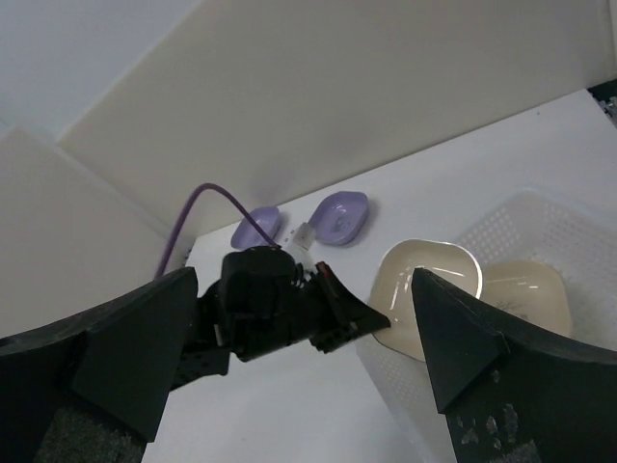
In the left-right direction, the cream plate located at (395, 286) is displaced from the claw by 11.4 cm right.
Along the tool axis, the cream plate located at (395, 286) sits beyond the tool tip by 19.8 cm.
